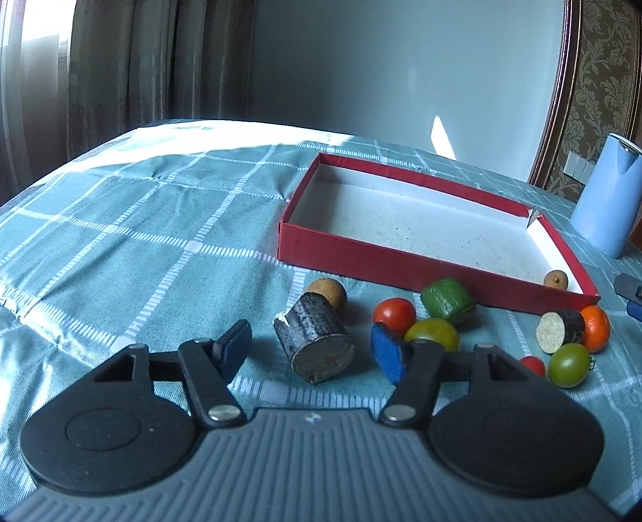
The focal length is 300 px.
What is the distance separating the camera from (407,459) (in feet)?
0.148

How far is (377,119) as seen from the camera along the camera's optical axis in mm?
1051

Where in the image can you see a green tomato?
[569,364]

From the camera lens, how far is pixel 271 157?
1.343 feet

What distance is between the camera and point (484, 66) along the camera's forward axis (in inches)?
31.09

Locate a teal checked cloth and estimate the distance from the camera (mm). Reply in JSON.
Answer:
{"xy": [140, 240], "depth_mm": 218}

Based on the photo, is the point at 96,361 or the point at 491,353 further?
the point at 96,361

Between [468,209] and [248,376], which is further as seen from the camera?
[468,209]

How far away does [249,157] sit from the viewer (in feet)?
1.316

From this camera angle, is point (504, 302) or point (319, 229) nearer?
point (504, 302)

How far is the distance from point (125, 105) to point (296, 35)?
730 millimetres

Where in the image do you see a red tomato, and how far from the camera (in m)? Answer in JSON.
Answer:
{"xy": [395, 315], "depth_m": 0.166}

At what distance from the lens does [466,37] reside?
76.0 cm

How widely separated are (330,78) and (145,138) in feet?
2.731

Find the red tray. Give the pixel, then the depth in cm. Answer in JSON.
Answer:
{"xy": [361, 257], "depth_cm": 20.2}

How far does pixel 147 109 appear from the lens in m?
0.697

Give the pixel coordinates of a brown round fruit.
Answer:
(327, 290)

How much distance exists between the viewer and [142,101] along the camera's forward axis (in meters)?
0.674

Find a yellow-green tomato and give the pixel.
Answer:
(435, 335)

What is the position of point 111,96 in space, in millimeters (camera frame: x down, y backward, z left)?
(-452, -620, 574)

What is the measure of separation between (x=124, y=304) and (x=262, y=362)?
0.099 m

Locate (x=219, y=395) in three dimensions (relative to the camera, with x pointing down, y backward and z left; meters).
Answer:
(0.036, -0.067, 0.024)

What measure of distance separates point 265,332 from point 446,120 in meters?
1.090
